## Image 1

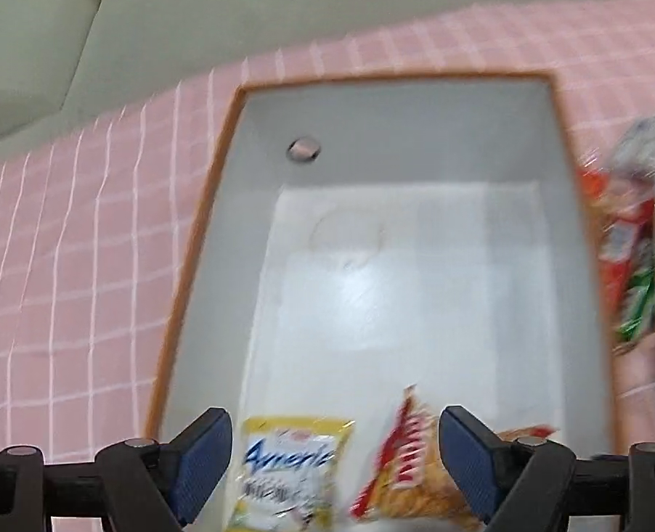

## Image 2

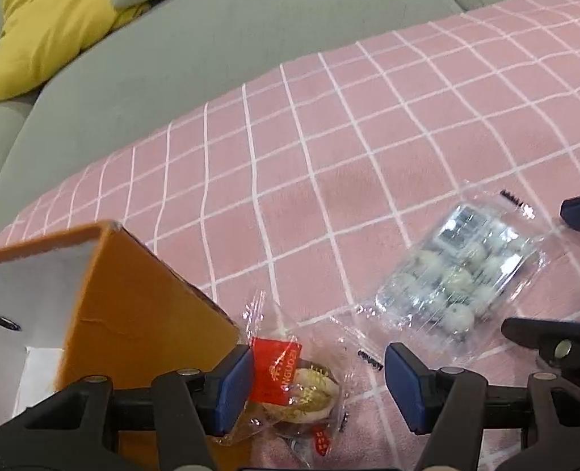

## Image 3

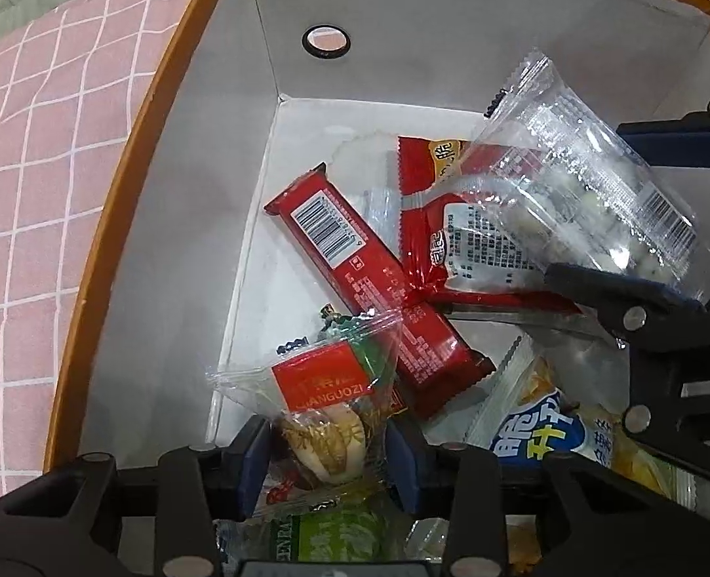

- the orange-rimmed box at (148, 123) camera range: 12.3 cm
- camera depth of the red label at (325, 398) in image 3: 14.2 cm
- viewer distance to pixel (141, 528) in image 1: 7.1 cm
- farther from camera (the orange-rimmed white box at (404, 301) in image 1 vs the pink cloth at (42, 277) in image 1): The pink cloth
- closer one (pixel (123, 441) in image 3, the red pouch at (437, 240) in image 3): Pixel (123, 441) in image 3
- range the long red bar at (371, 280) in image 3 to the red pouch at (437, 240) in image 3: 3.1 cm
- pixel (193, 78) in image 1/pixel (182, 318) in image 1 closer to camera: Pixel (182, 318) in image 1
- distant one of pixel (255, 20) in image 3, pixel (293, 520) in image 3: Pixel (255, 20) in image 3
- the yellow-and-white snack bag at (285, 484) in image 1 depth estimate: 30.7 cm
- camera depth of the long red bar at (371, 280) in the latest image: 20.1 cm
